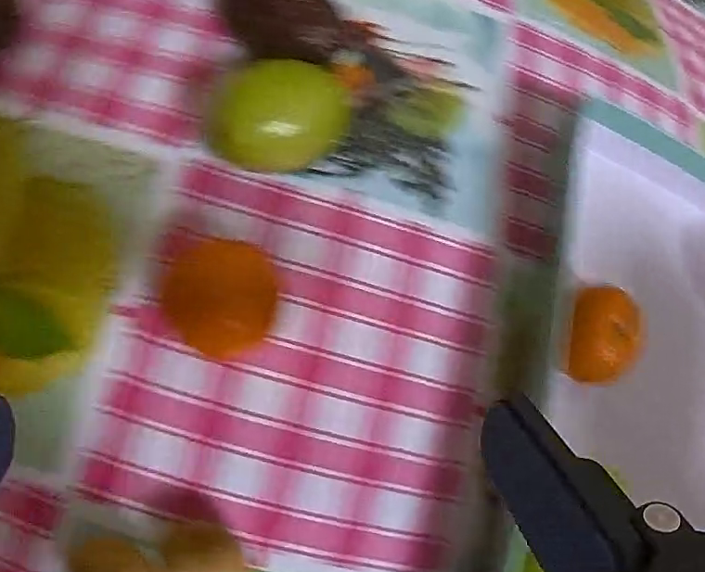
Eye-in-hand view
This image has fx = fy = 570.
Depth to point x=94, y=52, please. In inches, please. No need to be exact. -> Approximately 8 in
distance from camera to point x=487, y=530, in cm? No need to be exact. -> Approximately 19 cm
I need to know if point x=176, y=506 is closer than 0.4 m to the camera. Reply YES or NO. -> YES
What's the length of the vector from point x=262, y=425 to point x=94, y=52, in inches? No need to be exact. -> Approximately 6 in
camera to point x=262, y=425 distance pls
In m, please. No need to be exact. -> Approximately 0.17 m
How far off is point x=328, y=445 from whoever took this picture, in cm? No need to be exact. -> Approximately 18 cm
